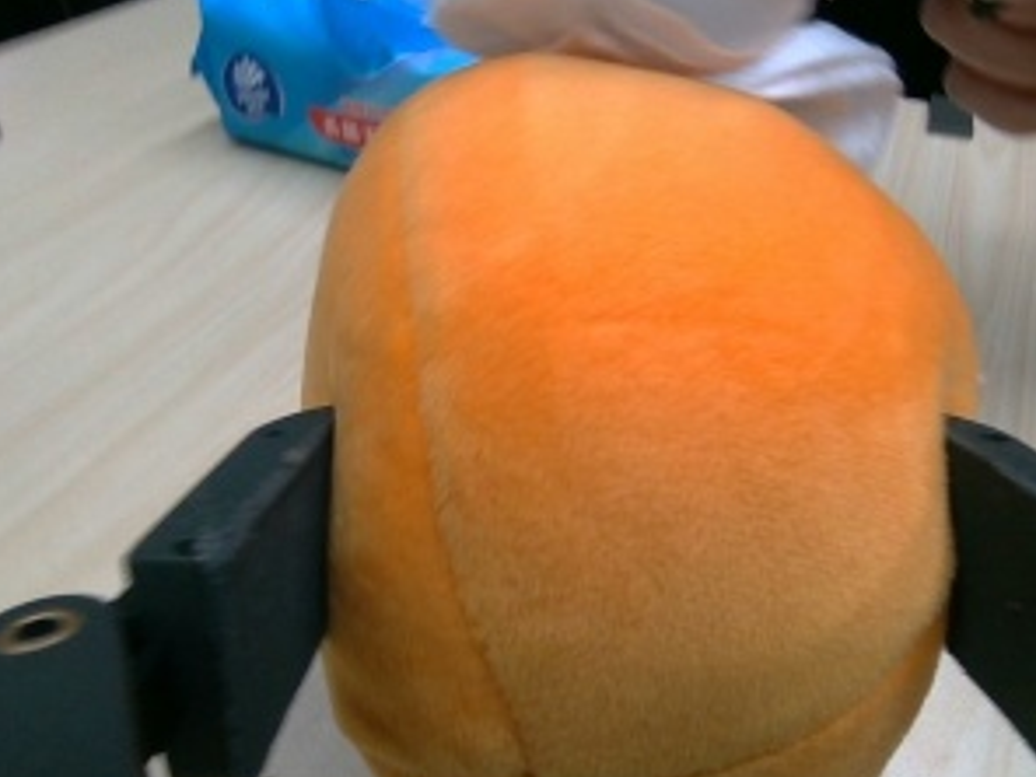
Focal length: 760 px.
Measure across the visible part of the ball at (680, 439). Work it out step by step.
Actual size ≈ 6.5 cm
Edge pixels: (337, 439), (939, 439)
Size in the image = 939 − 337 = 602 px
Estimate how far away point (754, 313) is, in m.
0.075
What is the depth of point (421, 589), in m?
0.071
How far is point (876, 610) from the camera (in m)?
0.071
